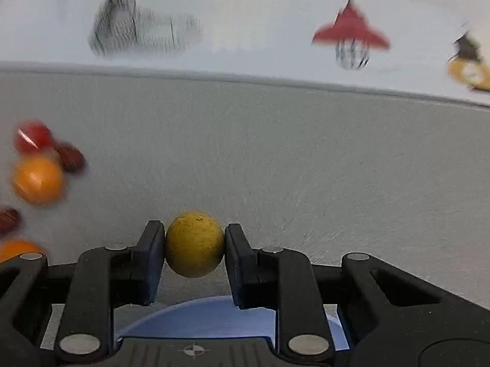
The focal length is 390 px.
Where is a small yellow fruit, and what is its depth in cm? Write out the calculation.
Pixel: (194, 243)
Opposite edges: (194, 211), (194, 277)
Size in the image = 277 - 211 = 66 px
Real size ≈ 2.4 cm
Distance = focal length × real size / size in the image = 390 × 2.4 / 66 = 14.2 cm
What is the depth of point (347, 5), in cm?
36.3
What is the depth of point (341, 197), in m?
0.272
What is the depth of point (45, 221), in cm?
28.5
